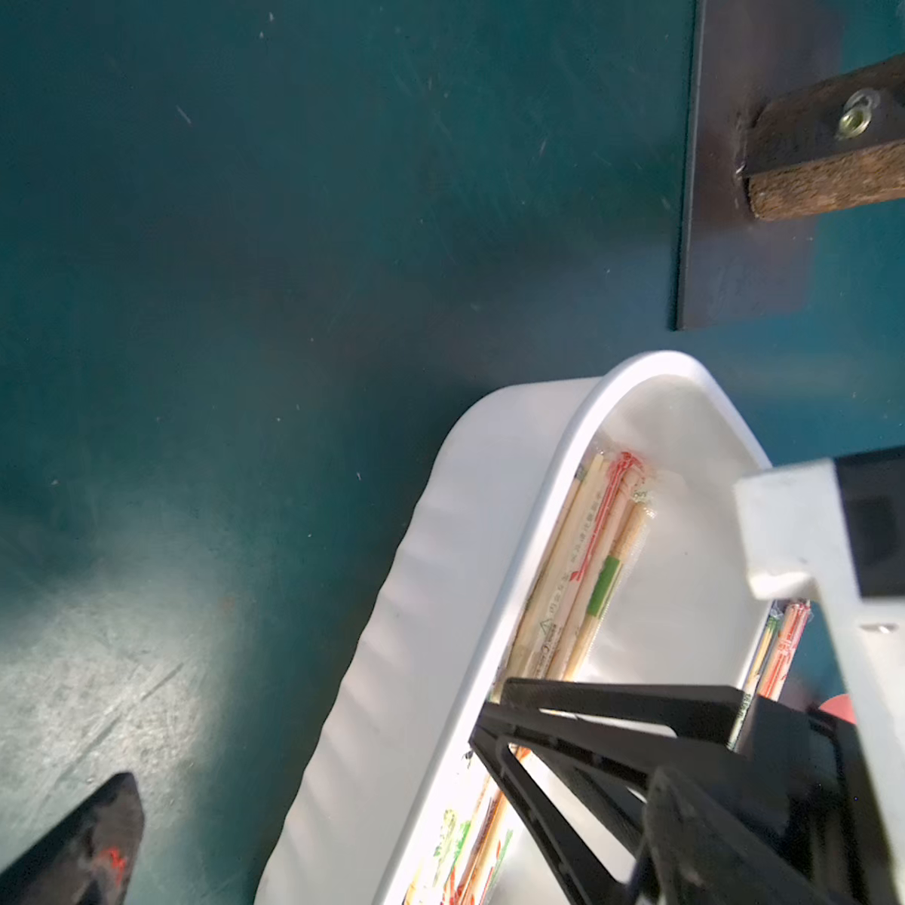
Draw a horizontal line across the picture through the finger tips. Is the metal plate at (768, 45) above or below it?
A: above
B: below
A
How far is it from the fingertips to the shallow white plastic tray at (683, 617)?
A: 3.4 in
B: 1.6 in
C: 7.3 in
C
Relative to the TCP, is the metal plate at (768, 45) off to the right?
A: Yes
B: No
A
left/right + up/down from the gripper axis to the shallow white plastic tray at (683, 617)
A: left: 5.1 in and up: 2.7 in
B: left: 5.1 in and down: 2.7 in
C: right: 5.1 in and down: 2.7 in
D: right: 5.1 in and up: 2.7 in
C
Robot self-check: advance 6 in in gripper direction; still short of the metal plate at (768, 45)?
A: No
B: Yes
B
